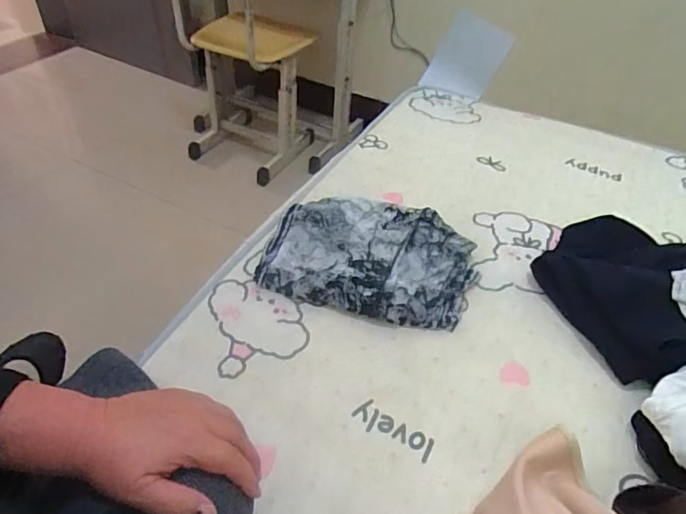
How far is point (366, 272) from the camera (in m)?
0.733
